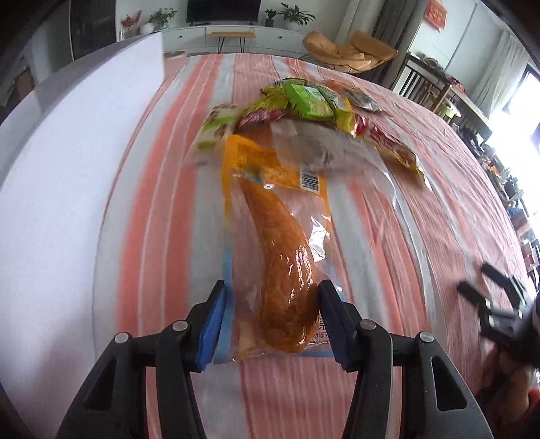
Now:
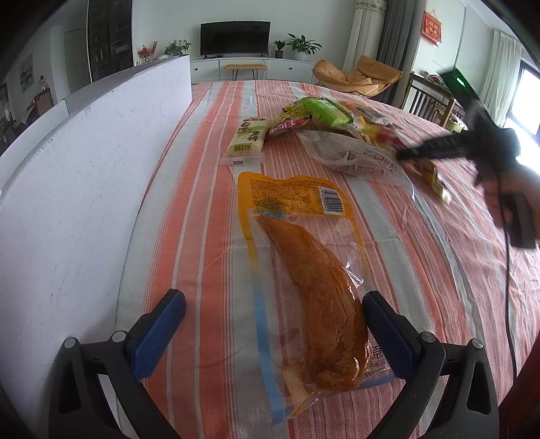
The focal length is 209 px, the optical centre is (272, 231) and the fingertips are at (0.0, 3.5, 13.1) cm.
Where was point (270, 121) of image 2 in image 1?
[242, 109]
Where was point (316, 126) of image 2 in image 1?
[295, 114]
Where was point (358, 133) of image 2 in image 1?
[340, 125]
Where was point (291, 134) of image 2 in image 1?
[264, 124]
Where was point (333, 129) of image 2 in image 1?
[312, 120]
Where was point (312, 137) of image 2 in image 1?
[288, 130]
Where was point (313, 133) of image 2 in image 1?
[289, 123]
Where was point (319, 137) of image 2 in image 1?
[295, 130]
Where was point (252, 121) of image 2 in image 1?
[222, 109]
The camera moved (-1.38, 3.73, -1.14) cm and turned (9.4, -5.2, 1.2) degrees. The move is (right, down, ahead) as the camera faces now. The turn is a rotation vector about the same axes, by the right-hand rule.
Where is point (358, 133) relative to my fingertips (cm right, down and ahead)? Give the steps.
Same point in image 1: (340, 125)
Lens distortion: too large to triangulate
Estimated depth ~ 23.0 cm
Right of the camera ~ 10.9 cm
Down from the camera ~ -12.6 cm
Offset = (right, down, depth) - fingertips = (10.9, -12.6, 23.0) - (0.0, 3.5, 13.1) = (10.9, -16.1, 9.9) cm
Would closing now pinch that exact spot? no
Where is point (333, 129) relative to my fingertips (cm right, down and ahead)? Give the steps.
Same point in image 1: (312, 120)
Lens distortion: large, but it has little effect on this depth
Corrected for the turn = (312, 120) rotated by (-9.4, 5.2, -1.2) degrees = (327, 158)
Disparity in y = 158 - 129 = 29 px
Pixels from centre = 158 - 231 = -73 px
Depth = (focal length * move down - pixels from centre * move ahead) / disparity = (209 * 3.73 - (-73) * (-1.14)) / 29 = (779.57 - 83.22) / 29 = 696.35 / 29 = 24.0 cm
Right of the camera ~ 7.8 cm
Down from the camera ~ -13.3 cm
Offset = (right, down, depth) - fingertips = (7.8, -13.3, 24.0) - (0.0, 3.5, 13.1) = (7.8, -16.8, 10.9) cm
Would closing now pinch that exact spot? no
